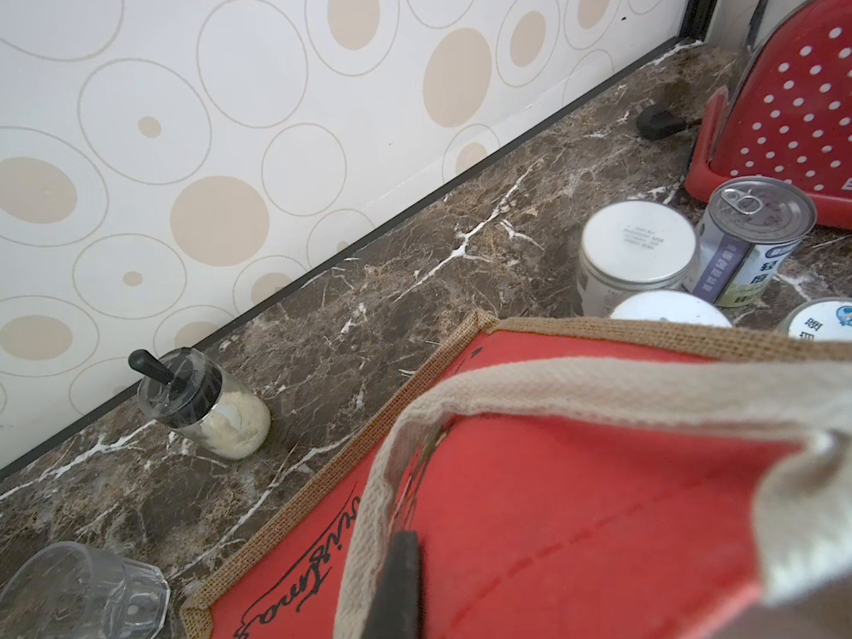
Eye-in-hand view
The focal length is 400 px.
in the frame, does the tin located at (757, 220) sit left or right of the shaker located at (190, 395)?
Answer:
right
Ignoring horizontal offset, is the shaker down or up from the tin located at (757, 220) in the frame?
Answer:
down
